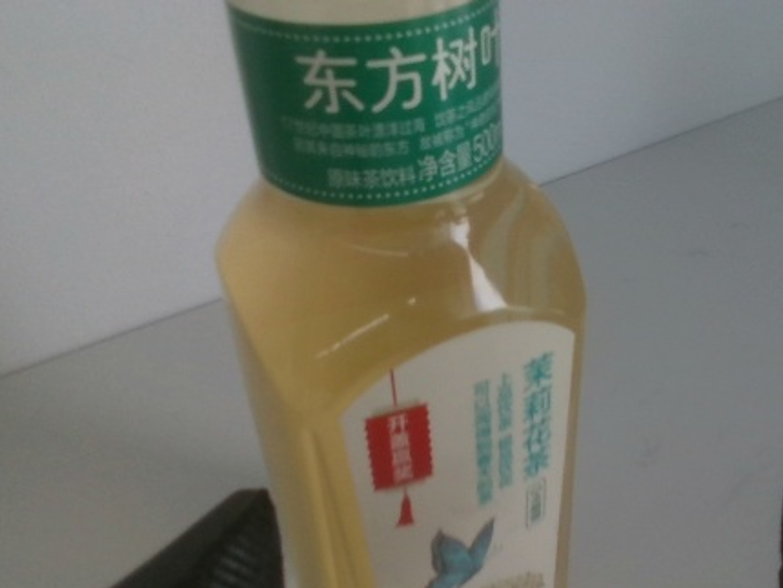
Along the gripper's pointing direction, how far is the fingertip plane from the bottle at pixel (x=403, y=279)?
Approx. 3.8 cm
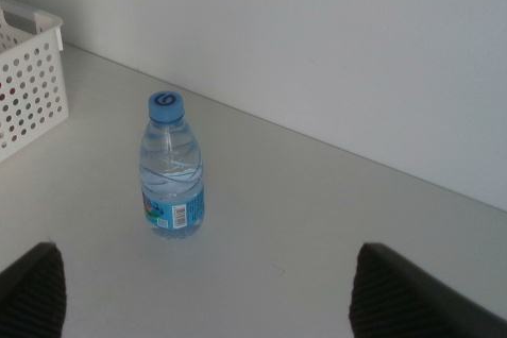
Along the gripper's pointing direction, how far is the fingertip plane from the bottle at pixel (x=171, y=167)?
Approx. 30.9 cm
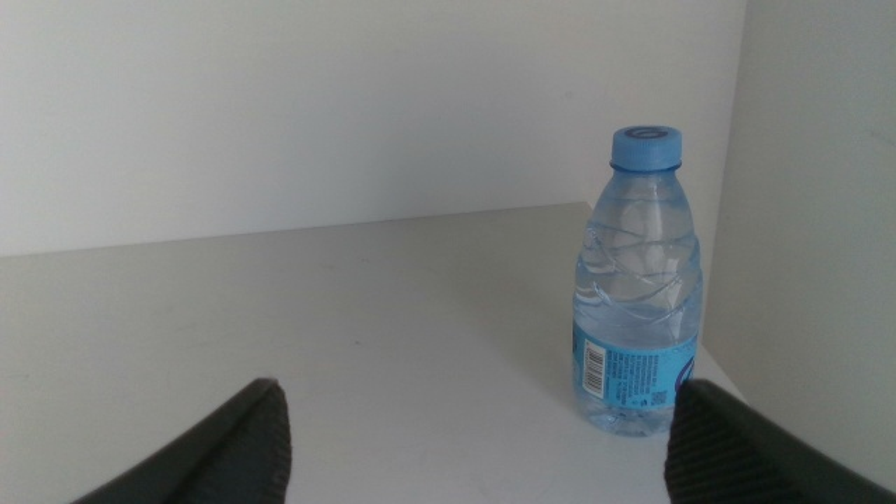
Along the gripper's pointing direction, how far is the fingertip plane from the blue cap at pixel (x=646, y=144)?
Approx. 19.7 cm
